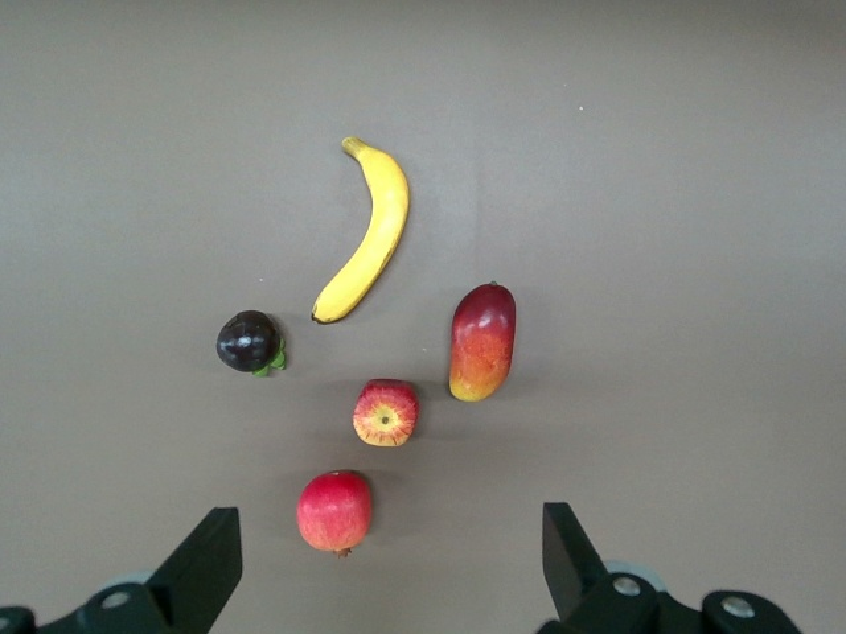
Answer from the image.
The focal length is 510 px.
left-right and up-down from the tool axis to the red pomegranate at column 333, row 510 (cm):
left 8.3, down 15.3
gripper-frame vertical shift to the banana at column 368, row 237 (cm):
up 11.7
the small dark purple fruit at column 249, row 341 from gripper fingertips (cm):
37.5
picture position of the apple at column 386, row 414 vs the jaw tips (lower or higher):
higher
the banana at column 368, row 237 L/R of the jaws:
left
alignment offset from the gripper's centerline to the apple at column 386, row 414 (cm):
left 2.9, down 5.5
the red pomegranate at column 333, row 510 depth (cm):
50.6
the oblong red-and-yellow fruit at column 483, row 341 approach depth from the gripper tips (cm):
33.2
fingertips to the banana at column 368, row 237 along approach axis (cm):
35.8
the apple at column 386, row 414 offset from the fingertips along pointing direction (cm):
32.7
